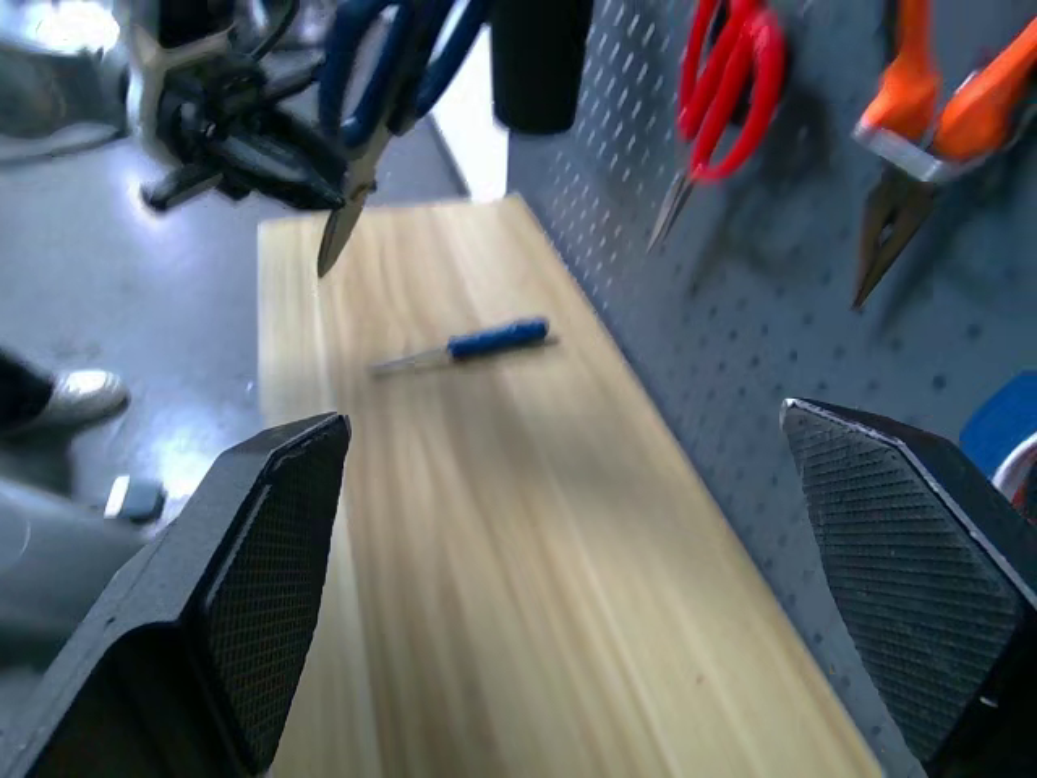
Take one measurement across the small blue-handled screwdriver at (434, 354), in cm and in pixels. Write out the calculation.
Physical size ≈ 15.0 cm
Endpoints: (373, 370), (548, 326)
Apparent size = √((548 - 373)² + (370 - 326)²) = 180 px
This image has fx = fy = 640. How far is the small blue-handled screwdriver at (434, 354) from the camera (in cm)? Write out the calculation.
Distance from the camera = focal length × physical size / apparent size = 640 × 15.0 / 180 = 53.3 cm
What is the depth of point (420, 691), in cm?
33.6
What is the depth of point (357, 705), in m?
0.331
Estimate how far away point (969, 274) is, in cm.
21.6
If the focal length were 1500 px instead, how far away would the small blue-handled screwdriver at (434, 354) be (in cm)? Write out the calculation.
Distance from the camera = focal length × physical size / apparent size = 1500 × 15.0 / 180 = 125.0 cm
